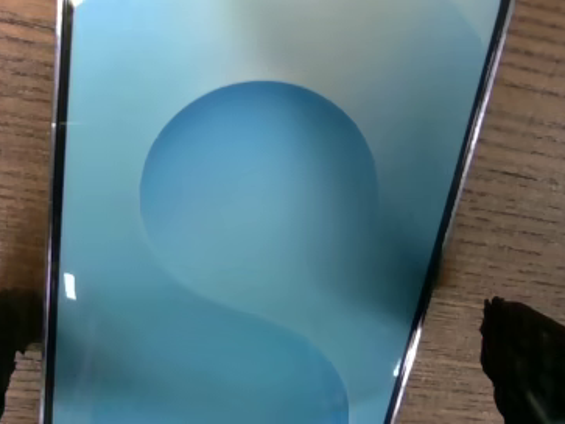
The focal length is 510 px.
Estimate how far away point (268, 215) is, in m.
0.09
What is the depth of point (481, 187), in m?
0.10
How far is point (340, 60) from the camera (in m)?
0.09
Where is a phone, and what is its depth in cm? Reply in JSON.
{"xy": [279, 33], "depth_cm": 8.3}
